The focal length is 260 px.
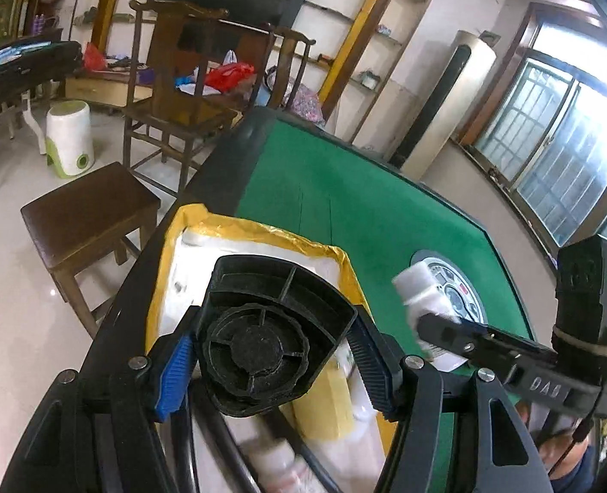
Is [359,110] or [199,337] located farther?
[359,110]

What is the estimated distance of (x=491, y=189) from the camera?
141.0cm

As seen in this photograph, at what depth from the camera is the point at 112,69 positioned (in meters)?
1.327

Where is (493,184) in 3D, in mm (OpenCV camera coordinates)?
(1286, -400, 1401)

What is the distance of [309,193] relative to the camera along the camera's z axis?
0.405 meters

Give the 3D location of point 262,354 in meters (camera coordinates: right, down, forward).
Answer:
(-0.014, 0.039, 0.090)

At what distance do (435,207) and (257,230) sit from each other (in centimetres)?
58.3

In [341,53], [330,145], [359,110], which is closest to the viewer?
[330,145]

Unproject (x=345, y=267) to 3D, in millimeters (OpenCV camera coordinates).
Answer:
(44, 22, 275)

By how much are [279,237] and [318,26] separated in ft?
6.759

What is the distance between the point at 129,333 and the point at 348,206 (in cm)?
36.5

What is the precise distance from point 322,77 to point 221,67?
79.0 cm

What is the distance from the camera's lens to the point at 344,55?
1603 mm

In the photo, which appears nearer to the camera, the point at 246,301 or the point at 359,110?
the point at 246,301

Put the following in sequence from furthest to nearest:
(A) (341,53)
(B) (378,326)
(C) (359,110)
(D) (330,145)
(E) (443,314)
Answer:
1. (C) (359,110)
2. (A) (341,53)
3. (D) (330,145)
4. (B) (378,326)
5. (E) (443,314)

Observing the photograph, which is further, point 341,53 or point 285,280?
point 341,53

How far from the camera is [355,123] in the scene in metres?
2.000

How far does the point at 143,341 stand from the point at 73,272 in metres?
0.461

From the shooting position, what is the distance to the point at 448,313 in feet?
0.500

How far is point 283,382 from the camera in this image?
0.291 ft

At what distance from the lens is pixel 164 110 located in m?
0.834

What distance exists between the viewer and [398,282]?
0.555ft

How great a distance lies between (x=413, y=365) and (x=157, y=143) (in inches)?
46.91
